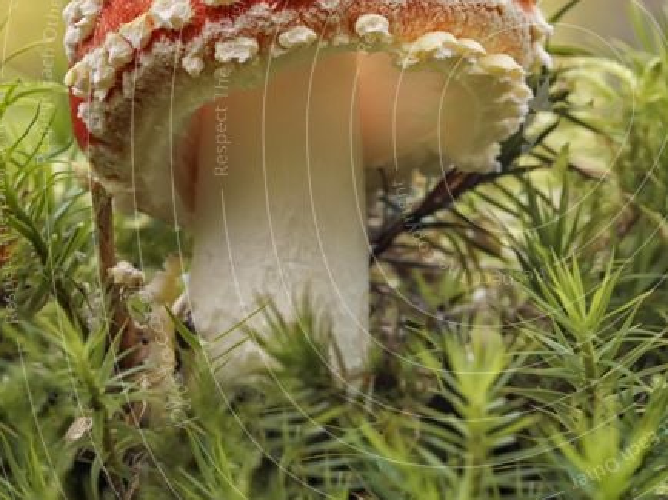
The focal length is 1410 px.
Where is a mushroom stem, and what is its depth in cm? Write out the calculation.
Location: (282, 216)
Opposite edges: (257, 363), (291, 62)
Span in the image = sqrt((291 - 257)^2 + (363 - 62)^2) = 303 px
True span ≈ 4.6 cm
Depth = focal length * true span / span in the image = 1410 * 4.6 / 303 = 21.4 cm
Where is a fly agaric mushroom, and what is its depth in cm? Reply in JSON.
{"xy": [296, 54], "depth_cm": 19.0}
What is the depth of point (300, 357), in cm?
19.4
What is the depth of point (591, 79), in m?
0.245
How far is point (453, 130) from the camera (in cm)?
22.6
